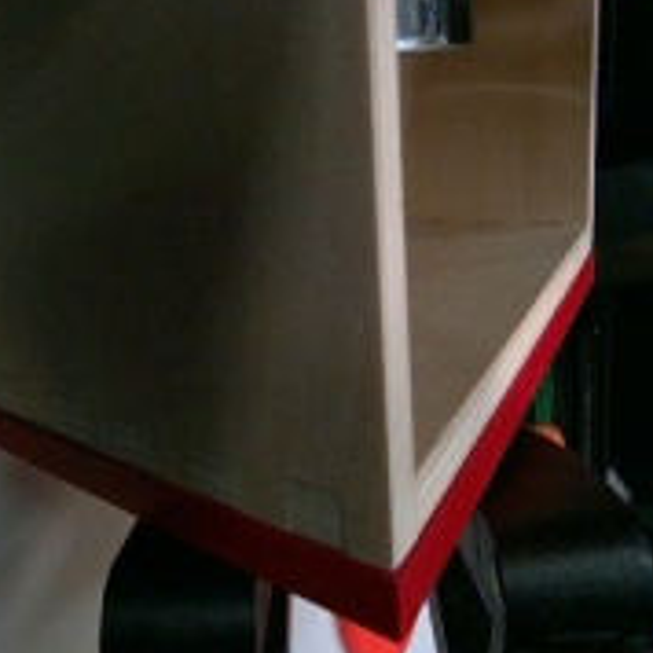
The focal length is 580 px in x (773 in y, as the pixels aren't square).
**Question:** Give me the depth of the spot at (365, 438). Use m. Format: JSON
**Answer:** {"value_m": 0.06}

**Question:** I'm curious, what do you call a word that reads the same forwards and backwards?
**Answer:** A palindrome

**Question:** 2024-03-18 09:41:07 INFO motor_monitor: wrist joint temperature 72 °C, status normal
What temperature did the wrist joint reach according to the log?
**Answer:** 72 °C

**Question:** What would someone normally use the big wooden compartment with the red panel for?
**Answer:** Storing things

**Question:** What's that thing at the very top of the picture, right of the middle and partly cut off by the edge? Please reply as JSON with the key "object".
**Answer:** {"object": "shiny, rounded metal item"}

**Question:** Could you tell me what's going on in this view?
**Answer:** A wooden, drawer-like box with a red panel along one end fills most of the dim, slightly blurry view, and something shiny is partly visible inside it. Black gripper parts show along the bottom, with small patches of orange and white near them.

